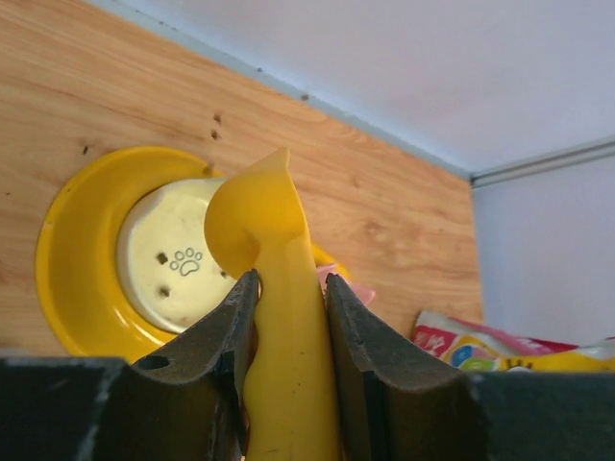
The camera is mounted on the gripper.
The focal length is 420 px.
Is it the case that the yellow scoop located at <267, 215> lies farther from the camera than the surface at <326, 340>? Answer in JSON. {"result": true}
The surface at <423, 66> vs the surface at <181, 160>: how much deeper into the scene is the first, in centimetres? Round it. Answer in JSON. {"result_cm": 16}
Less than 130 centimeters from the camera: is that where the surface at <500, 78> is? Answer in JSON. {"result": true}
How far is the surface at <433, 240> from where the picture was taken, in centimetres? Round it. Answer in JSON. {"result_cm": 74}
